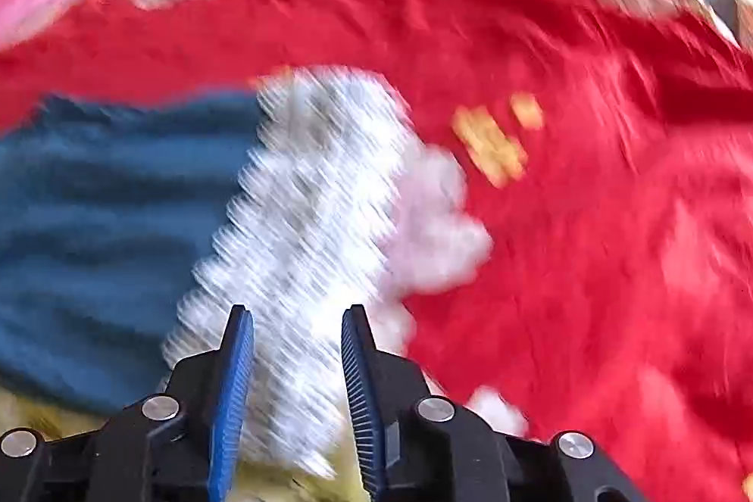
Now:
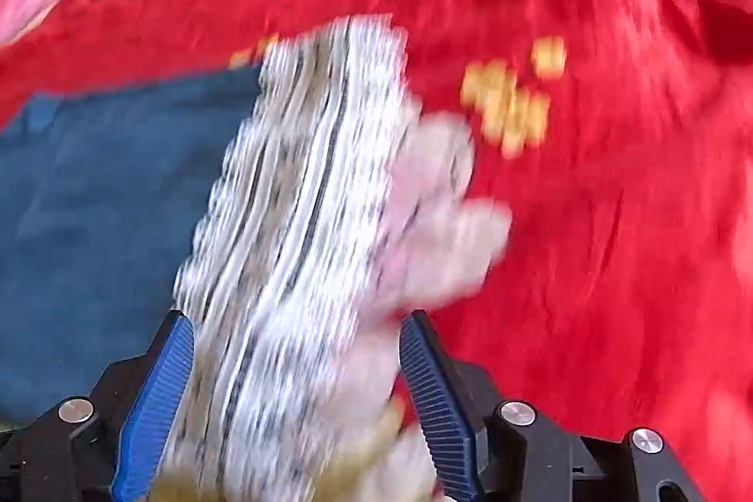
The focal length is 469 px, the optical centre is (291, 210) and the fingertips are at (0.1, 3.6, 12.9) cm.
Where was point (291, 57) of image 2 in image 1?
[304, 98]
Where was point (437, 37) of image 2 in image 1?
[434, 83]
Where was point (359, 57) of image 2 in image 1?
[366, 109]
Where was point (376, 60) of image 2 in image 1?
[380, 113]
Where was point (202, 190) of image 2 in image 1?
[220, 200]
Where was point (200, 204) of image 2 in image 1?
[219, 212]
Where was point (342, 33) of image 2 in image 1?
[351, 85]
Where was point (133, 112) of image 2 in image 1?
[158, 121]
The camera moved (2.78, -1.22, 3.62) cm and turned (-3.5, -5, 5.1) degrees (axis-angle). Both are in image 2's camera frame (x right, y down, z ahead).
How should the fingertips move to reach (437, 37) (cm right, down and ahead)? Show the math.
Match in image 1: (434, 83)
Lens distortion: too large to triangulate
Depth ≈ 22.5 cm
Right of the camera ≈ 7.6 cm
Down from the camera ≈ -9.1 cm
Offset = (right, down, depth) − fingertips = (7.6, -9.1, 22.5) − (0.1, 3.6, 12.9) = (7.5, -12.7, 9.6) cm
Between the fingers? no
